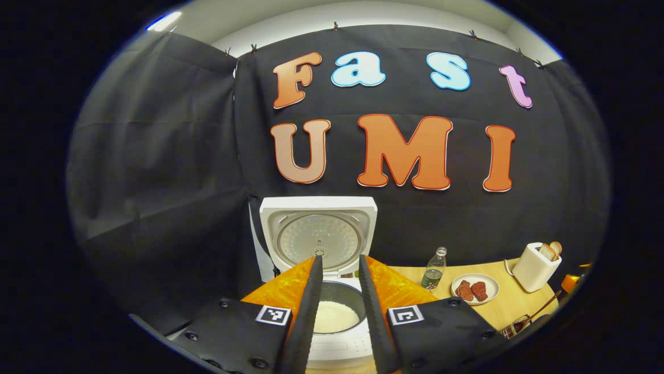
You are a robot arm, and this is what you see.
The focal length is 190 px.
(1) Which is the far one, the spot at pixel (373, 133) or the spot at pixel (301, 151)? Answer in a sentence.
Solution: For the spot at pixel (373, 133) versus the spot at pixel (301, 151), the deeper object is the spot at pixel (301, 151).
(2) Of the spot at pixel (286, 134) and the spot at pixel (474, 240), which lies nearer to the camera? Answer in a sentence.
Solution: When the spot at pixel (286, 134) and the spot at pixel (474, 240) are compared by distance to the camera, the closer is the spot at pixel (474, 240).
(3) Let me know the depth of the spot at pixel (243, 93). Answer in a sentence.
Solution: In this image, the depth of the spot at pixel (243, 93) is roughly 886 millimeters.
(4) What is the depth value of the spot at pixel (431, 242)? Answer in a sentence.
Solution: Seen from the camera, the spot at pixel (431, 242) lies at a depth of 646 millimeters.
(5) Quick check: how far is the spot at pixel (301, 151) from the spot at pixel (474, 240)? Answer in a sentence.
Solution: The actual distance between the spot at pixel (301, 151) and the spot at pixel (474, 240) is close to 898 millimeters.
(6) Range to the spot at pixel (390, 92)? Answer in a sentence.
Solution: Along the camera's viewing axis, the spot at pixel (390, 92) is 596 millimeters out.
